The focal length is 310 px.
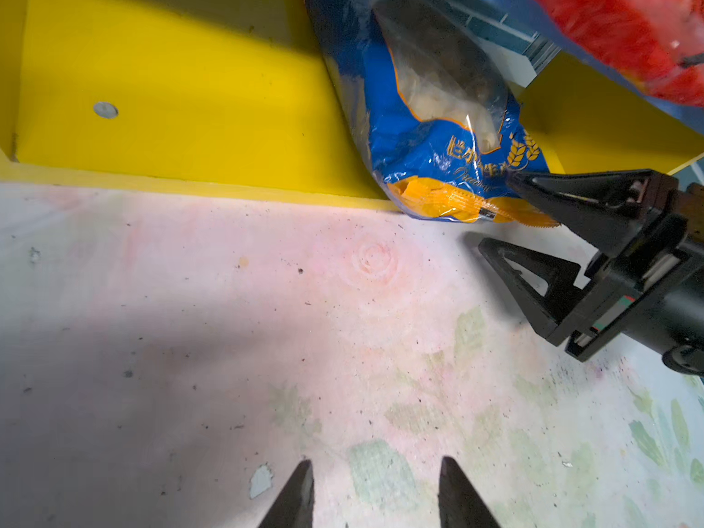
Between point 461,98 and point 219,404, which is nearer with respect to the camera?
point 219,404

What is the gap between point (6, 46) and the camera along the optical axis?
0.522 ft

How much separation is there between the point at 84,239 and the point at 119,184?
31 millimetres

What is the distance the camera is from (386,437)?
171mm

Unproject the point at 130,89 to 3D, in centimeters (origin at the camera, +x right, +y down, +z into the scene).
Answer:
(-11.8, -8.7, 18.6)

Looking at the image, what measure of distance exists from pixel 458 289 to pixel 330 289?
0.110 meters

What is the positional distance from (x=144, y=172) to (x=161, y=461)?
12.9cm

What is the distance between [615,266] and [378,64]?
0.605 feet

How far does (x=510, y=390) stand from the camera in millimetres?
223

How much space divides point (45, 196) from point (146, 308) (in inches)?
2.62

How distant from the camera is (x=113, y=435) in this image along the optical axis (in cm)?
13.0

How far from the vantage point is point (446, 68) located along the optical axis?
9.48 inches

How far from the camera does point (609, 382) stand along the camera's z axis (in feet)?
0.913

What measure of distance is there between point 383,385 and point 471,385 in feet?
0.240

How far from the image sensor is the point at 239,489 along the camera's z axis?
0.136m

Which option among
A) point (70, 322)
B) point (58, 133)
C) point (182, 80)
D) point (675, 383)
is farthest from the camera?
point (675, 383)

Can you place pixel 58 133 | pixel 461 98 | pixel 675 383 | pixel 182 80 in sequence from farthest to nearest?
1. pixel 675 383
2. pixel 461 98
3. pixel 182 80
4. pixel 58 133

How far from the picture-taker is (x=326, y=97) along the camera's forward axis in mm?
250

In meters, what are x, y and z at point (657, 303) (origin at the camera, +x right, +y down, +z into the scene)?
(0.170, 0.020, 0.157)

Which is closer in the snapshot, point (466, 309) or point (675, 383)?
point (466, 309)

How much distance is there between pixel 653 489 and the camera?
245 mm

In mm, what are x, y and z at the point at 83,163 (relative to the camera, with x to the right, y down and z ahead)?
(-125, -43, 160)

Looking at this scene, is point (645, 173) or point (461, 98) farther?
point (461, 98)
